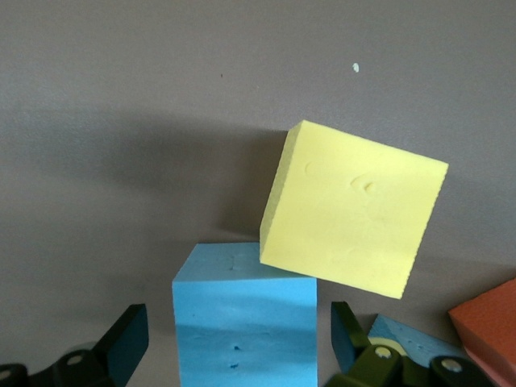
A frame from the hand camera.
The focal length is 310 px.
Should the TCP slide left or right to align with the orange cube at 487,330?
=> right
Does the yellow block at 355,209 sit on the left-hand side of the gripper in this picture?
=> no
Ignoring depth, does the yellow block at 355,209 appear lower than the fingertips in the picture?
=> no
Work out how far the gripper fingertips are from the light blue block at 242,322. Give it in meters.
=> 0.033 meters
